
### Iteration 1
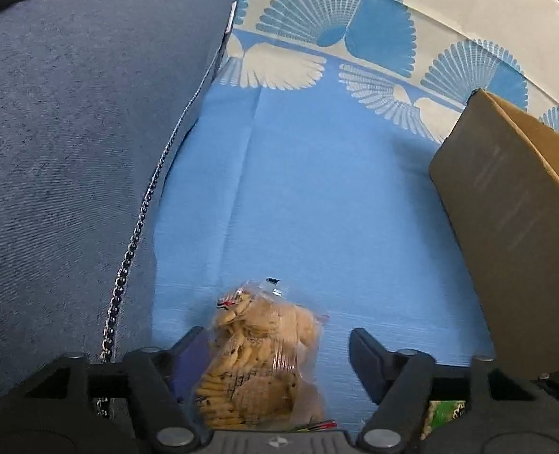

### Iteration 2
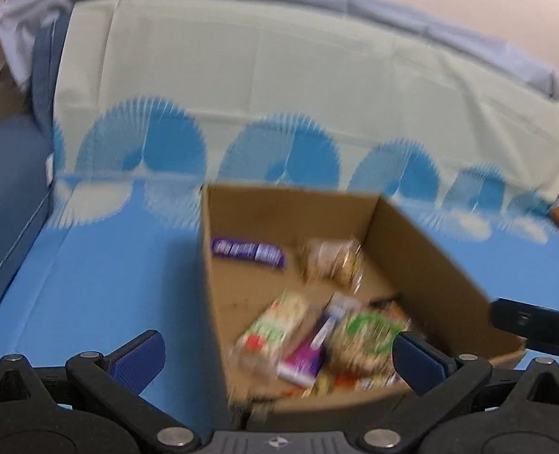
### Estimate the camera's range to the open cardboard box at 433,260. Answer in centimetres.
approximately 42.4 cm

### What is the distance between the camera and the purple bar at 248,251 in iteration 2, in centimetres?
approximately 49.5 cm

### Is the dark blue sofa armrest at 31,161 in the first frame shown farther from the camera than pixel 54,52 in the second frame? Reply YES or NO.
NO

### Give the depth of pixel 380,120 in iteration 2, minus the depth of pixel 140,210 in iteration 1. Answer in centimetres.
57.9 cm

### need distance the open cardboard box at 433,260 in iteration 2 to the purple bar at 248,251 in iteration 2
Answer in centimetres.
approximately 25.3 cm

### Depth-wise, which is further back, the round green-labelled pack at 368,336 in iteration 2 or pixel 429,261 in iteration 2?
pixel 429,261 in iteration 2

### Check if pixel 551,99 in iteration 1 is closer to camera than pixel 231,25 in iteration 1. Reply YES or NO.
NO

